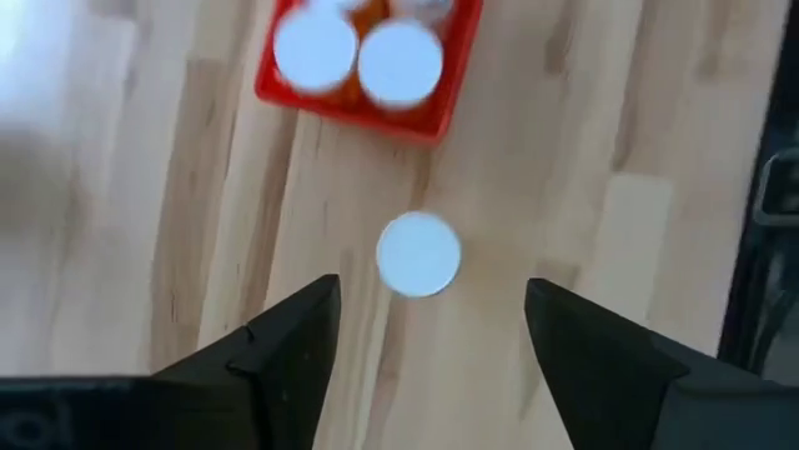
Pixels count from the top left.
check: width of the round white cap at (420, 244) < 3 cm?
no
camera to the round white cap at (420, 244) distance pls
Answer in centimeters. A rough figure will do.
Approximately 22 cm.
